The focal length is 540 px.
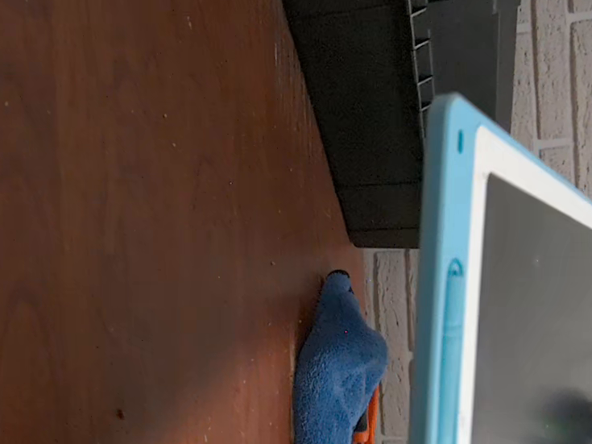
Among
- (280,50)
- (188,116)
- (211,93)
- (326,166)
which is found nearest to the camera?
(188,116)

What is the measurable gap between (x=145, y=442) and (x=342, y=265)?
15.16 inches

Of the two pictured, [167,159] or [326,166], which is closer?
[167,159]

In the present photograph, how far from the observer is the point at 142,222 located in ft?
0.749

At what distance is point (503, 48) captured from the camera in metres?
0.439

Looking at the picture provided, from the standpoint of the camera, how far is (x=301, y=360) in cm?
41.5

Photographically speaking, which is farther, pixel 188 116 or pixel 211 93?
pixel 211 93

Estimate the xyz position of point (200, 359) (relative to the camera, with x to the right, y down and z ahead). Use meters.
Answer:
(-0.046, 0.064, 0.265)

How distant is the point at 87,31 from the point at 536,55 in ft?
2.215

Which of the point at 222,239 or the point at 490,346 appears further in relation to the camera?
the point at 222,239

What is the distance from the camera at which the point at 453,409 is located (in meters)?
0.112

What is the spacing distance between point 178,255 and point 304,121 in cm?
23.9

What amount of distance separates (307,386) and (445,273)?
0.309 m

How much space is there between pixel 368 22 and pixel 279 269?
194 mm

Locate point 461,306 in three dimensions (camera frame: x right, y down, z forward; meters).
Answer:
(0.037, 0.018, 0.118)

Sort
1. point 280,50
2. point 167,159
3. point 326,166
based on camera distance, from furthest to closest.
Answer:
point 326,166 → point 280,50 → point 167,159

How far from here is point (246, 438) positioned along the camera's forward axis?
313 mm

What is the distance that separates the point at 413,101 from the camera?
1.546 feet

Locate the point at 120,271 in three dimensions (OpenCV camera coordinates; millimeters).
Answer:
(-67, 19, 212)

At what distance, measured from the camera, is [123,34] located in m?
0.227

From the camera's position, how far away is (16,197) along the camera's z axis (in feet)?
0.551

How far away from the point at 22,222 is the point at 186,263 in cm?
9.8

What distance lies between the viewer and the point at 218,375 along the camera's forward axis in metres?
0.283
